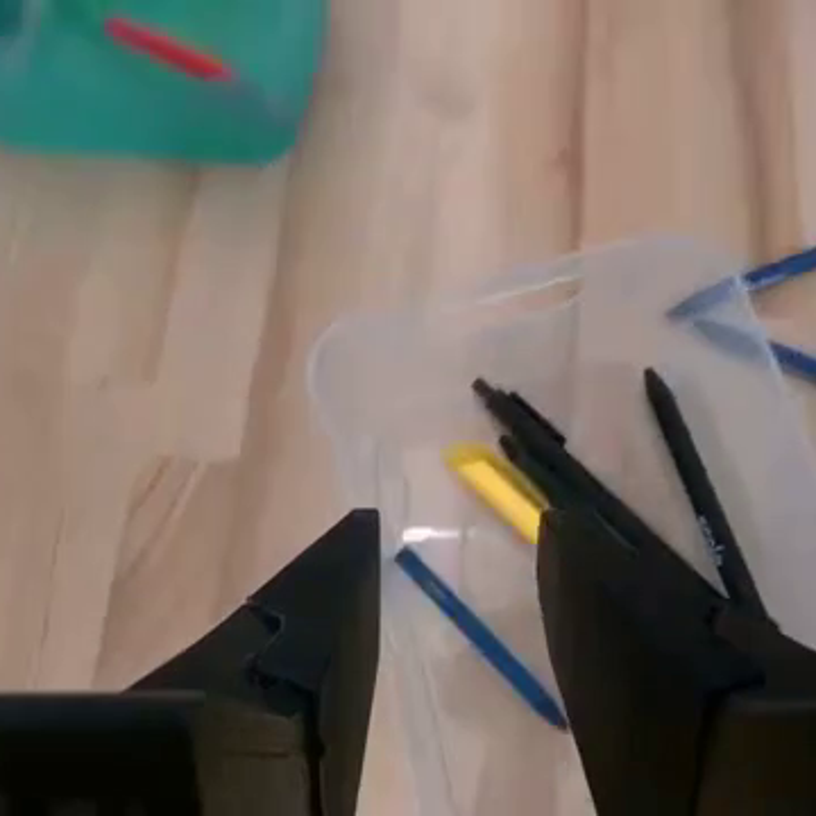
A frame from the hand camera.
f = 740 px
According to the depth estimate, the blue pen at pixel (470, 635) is 281 mm from the camera.
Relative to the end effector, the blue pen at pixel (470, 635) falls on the right.
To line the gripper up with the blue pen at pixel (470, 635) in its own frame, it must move 123 mm down.
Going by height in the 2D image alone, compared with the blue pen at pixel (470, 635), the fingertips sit higher.
